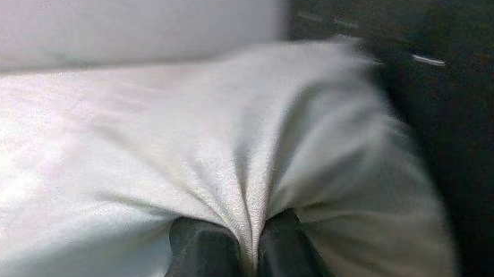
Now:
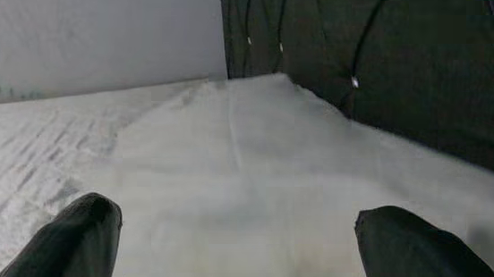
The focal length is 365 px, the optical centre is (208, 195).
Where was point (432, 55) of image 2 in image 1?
out of view
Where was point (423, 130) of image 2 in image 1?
out of view
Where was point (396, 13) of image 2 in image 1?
out of view
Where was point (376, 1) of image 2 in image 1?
out of view
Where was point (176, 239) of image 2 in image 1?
hidden
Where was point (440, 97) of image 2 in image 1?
out of view
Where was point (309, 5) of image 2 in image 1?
out of view
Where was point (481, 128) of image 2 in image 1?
out of view
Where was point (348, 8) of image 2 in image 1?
out of view
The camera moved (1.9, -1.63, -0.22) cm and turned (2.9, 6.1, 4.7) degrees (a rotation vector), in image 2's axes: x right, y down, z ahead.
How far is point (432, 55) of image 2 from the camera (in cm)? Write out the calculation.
Match in image 1: out of view, so can't triangulate
Depth ≈ 27.0 cm
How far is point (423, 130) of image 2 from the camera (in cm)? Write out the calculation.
Match in image 1: out of view, so can't triangulate
Depth ≈ 29.1 cm
